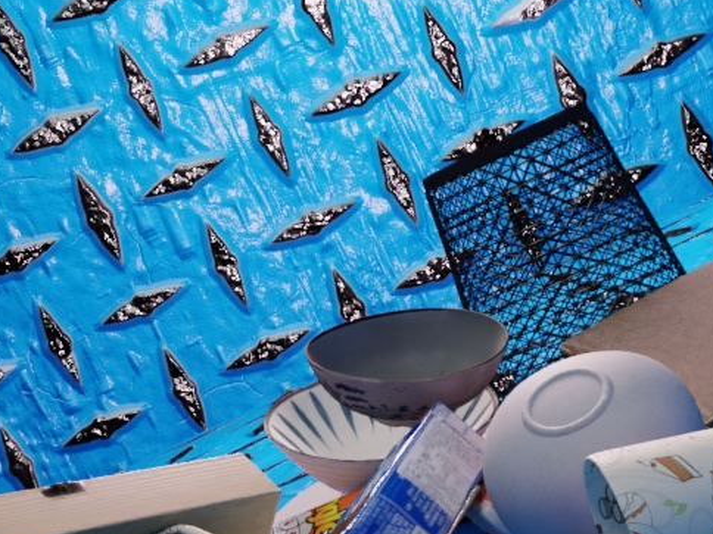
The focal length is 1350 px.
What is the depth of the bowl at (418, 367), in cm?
98.6
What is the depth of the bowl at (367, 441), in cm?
102.8
